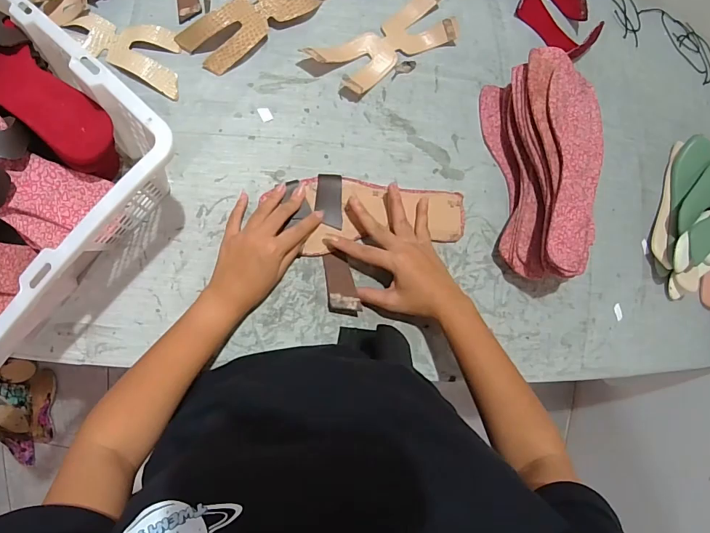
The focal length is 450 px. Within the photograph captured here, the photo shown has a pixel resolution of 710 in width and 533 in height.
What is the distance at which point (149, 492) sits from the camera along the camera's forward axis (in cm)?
20.7

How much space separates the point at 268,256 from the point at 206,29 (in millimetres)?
285

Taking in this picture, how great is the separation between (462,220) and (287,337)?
0.248 m

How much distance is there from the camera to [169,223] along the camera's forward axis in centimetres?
46.8

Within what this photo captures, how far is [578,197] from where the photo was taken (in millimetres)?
462

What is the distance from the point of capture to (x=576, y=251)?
460 millimetres

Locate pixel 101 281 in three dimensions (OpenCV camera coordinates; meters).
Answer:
(-0.284, 0.015, 0.448)

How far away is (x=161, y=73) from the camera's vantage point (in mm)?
467

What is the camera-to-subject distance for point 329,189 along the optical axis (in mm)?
494

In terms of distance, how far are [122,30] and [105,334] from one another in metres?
0.386

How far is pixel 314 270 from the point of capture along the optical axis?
49.7cm

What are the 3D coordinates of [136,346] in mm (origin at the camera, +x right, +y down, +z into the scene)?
(-238, 89, 445)

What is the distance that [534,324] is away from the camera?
546mm

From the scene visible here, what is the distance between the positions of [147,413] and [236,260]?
0.173 meters

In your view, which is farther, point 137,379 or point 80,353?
point 80,353

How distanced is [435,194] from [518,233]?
111mm

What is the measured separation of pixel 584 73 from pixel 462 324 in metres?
0.477

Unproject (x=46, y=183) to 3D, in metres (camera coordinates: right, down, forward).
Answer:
(-0.289, -0.085, 0.348)

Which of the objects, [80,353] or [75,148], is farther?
[80,353]

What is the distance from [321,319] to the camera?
494 mm
